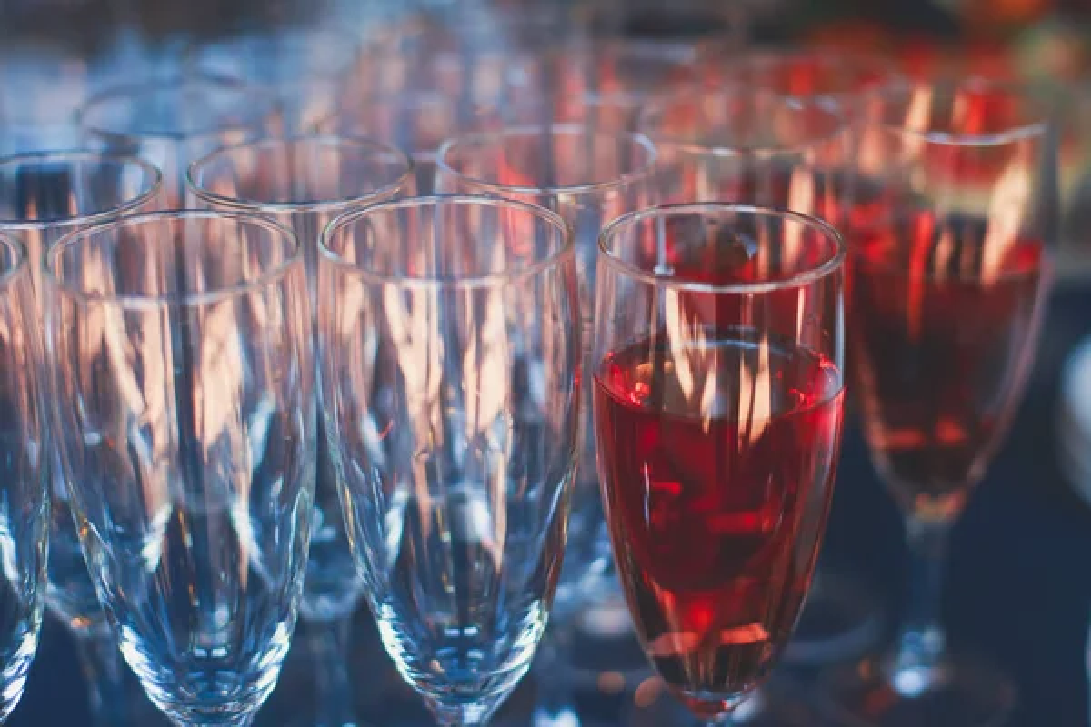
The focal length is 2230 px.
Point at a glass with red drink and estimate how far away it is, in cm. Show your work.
Pixel: (717, 431)
Endpoints: (713, 722), (720, 206)
Apparent size = √((720 − 713)² + (722 − 206)²) = 516 px
Real size ≈ 10.6 cm
Depth = focal length × real size ÷ apparent size = 2230 × 10.6 ÷ 516 = 45.8 cm
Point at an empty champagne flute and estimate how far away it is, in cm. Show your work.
Pixel: (179, 122)
Endpoints: (80, 129), (280, 115)
Apparent size = √((280 − 80)² + (129 − 115)²) = 200 px
Real size ≈ 5.3 cm
Depth = focal length × real size ÷ apparent size = 2230 × 5.3 ÷ 200 = 59.1 cm
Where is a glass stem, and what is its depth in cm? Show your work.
Pixel: (924, 598)
Endpoints: (913, 687), (930, 520)
Apparent size = √((930 − 913)² + (687 − 520)²) = 168 px
Real size ≈ 4.6 cm
Depth = focal length × real size ÷ apparent size = 2230 × 4.6 ÷ 168 = 61.1 cm
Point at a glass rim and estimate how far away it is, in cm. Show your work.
Pixel: (171, 297)
Endpoints: (42, 271), (302, 253)
Apparent size = √((302 − 42)² + (271 − 253)²) = 261 px
Real size ≈ 5.1 cm
Depth = focal length × real size ÷ apparent size = 2230 × 5.1 ÷ 261 = 43.6 cm
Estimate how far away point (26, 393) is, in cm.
44.5
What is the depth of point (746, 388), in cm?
44.8
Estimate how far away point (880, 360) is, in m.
0.557
